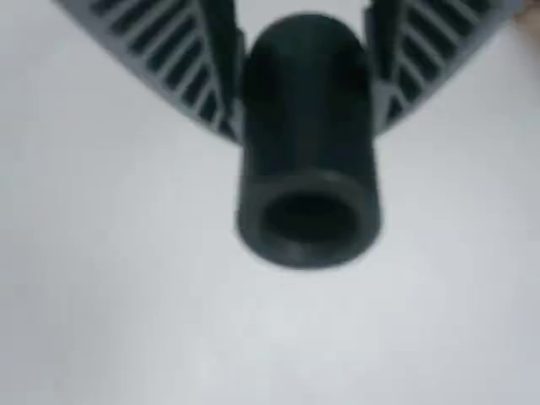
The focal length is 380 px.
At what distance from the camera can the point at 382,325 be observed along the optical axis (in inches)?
10.98

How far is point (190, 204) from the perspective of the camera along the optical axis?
0.248 meters

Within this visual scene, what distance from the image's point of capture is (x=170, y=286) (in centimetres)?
26.4

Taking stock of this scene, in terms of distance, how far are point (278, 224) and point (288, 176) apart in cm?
1.9

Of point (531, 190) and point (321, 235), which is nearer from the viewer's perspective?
point (321, 235)

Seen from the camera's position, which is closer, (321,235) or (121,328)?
(321,235)

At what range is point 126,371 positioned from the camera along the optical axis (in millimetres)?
281

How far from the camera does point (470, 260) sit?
10.51 inches

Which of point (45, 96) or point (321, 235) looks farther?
point (45, 96)

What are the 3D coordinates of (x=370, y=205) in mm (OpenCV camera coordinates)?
(21, 2, 77)

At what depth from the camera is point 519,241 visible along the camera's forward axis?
264 mm

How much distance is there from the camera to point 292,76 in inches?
3.19

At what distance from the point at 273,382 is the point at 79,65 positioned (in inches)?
9.93

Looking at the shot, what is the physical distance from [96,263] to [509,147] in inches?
10.96

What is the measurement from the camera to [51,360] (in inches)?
10.88

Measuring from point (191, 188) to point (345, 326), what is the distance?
0.487ft

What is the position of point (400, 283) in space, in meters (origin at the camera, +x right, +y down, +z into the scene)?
(0.095, 0.061, 0.270)
